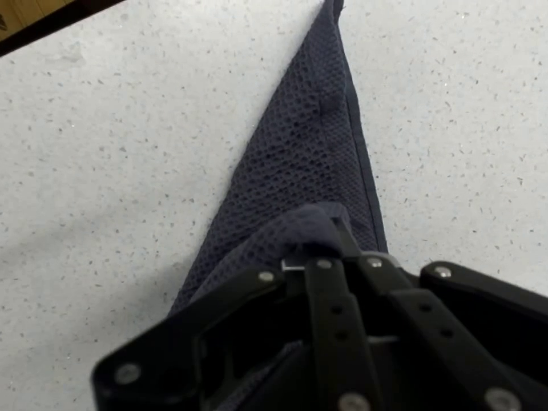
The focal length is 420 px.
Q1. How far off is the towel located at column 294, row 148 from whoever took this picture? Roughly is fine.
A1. 26cm.

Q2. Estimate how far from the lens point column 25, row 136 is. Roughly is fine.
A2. 24cm.

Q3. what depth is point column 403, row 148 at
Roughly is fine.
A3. 28cm.

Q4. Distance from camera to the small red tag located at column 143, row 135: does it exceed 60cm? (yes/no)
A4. I don't see any small red tag in this image.

